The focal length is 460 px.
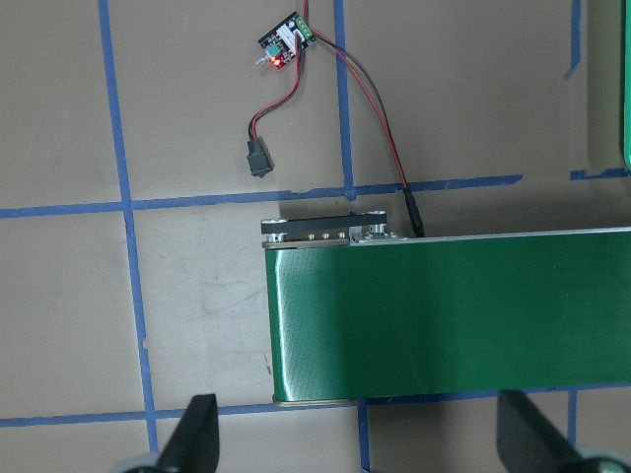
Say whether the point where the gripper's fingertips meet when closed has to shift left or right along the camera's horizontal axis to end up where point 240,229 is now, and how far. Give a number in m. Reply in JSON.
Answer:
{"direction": "left", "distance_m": 0.097}

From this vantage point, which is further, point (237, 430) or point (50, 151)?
point (237, 430)

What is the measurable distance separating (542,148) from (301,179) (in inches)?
10.20

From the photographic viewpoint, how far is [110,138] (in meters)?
0.482

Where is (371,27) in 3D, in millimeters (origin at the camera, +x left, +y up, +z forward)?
(-55, 217, 470)

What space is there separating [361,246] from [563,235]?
7.40 inches

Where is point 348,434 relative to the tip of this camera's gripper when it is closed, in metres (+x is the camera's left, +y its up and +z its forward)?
(-0.022, -0.168, 0.365)

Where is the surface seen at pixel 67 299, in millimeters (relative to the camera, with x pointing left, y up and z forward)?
(276, -67, 503)

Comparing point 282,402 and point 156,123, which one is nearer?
point 282,402

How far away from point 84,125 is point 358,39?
0.984 ft

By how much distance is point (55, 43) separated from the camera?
0.469 meters

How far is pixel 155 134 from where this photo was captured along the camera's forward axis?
48.2 cm

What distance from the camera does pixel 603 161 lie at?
1.600 feet

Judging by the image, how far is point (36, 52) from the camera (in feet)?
1.543

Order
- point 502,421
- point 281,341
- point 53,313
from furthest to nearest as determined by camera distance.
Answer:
point 53,313
point 281,341
point 502,421

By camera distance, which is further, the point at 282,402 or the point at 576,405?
the point at 576,405

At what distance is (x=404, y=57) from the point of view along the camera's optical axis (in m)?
0.474

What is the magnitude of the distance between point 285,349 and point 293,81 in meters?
0.272

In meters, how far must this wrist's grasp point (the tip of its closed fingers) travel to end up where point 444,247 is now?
0.287

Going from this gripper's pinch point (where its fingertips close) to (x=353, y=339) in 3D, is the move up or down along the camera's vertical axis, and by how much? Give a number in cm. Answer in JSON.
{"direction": "down", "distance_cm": 3.8}

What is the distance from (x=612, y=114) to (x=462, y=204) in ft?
0.596

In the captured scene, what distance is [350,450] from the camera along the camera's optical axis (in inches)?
20.77

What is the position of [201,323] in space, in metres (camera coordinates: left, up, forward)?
(0.130, -0.095, 0.508)

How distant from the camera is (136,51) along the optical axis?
0.471m

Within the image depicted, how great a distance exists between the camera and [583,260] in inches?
16.83

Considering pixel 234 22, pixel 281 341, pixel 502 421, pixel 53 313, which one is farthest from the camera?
pixel 53 313

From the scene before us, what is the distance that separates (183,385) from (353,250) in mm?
259
